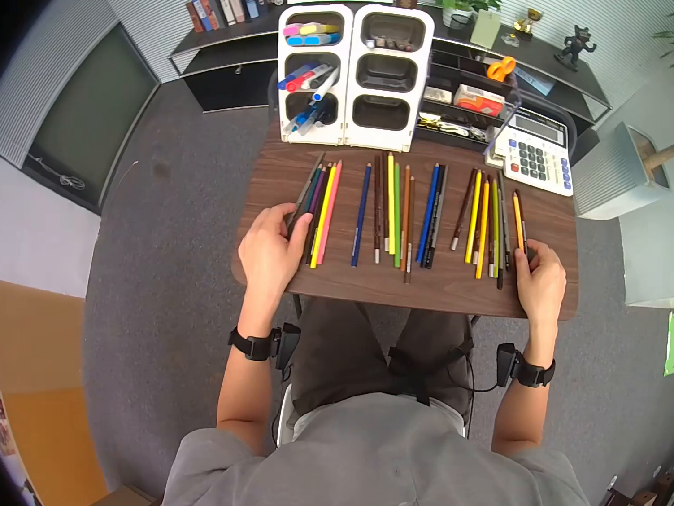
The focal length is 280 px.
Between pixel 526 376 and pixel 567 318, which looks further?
pixel 567 318

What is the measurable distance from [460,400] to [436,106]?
0.584 m

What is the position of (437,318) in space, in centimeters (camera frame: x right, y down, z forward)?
(21.5, 14.2, 55.8)

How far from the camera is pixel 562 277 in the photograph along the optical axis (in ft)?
0.962

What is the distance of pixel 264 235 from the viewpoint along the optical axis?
34.3 centimetres

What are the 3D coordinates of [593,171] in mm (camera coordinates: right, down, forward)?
(1333, -476, 931)

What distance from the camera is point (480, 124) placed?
404 mm

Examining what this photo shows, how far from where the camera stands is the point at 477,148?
1.370 feet

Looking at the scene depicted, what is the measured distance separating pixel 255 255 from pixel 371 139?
0.243 m

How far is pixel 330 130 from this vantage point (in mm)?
406

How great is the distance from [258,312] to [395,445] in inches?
9.36

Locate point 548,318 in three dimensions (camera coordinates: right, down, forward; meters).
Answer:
(0.285, 0.087, 0.286)

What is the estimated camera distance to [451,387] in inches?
18.95

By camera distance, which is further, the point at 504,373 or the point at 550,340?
the point at 504,373

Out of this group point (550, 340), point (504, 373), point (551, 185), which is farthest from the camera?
point (551, 185)

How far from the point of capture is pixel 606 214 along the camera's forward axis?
3.281 ft

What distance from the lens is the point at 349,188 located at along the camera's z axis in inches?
16.27

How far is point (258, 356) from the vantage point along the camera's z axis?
356mm

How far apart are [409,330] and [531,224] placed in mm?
354

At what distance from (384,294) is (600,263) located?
1.601 meters

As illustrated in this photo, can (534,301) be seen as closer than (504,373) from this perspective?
Yes

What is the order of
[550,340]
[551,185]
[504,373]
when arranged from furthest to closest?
[551,185] > [504,373] > [550,340]

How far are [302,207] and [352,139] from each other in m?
0.134
